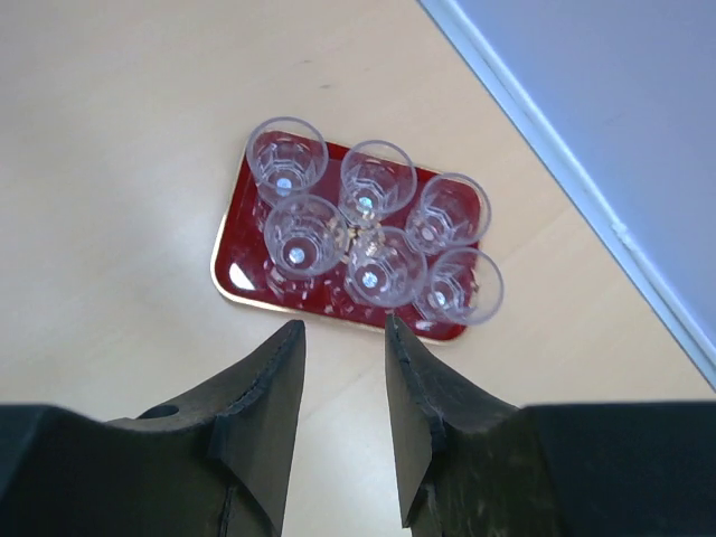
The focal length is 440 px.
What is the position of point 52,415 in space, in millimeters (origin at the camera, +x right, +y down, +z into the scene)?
(-24, 11, 34)

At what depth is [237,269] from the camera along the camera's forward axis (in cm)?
37.9

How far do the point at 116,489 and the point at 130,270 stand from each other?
0.365 meters

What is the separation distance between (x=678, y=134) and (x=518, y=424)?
47.2cm

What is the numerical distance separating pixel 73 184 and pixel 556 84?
0.474m

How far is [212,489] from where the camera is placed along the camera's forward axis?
0.059 m

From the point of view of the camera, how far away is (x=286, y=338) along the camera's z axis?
4.74 inches

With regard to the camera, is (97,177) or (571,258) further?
(571,258)

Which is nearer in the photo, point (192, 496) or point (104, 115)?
point (192, 496)

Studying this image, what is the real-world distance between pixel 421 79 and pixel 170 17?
253 mm

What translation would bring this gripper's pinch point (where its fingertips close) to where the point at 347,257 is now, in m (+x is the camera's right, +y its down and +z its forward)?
(-0.006, -0.032, 0.253)

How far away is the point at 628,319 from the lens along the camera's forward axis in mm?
465

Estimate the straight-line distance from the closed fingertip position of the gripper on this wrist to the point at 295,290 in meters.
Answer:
0.243

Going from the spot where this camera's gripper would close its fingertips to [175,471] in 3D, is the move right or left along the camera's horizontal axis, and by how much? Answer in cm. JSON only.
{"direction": "left", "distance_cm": 1.6}

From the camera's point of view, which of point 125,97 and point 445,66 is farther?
point 445,66

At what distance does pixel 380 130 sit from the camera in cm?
44.2

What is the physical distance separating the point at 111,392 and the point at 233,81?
0.295m

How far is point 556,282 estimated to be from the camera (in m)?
0.454

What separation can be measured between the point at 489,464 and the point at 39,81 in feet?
1.578

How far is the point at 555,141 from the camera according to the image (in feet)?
1.615

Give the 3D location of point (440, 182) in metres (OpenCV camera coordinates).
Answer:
(0.074, -0.082, 0.408)

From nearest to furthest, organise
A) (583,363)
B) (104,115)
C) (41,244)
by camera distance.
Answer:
(41,244) < (104,115) < (583,363)

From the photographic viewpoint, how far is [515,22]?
0.458 meters

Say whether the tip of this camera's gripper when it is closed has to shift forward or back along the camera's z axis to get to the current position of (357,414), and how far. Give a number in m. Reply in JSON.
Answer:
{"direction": "forward", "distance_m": 0.233}

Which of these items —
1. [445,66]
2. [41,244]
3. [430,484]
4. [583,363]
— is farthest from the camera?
[445,66]

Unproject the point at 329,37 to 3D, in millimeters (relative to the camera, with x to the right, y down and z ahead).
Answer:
(-32, -240, 451)

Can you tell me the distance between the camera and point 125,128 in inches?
15.22
